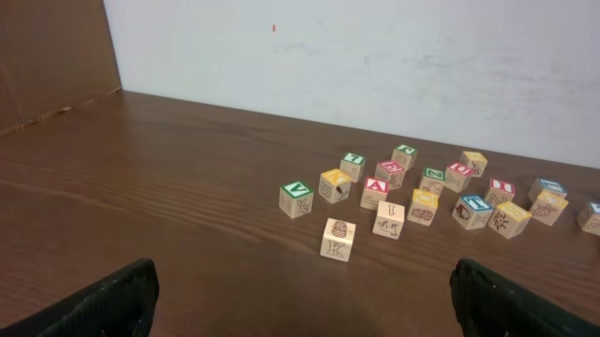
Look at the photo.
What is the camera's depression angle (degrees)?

~32 degrees.

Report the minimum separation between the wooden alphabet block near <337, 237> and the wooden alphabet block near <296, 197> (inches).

~2 inches.

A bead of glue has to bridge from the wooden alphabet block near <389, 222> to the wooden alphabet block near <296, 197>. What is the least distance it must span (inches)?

~3 inches.

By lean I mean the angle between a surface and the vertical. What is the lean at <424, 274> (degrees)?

~90 degrees.

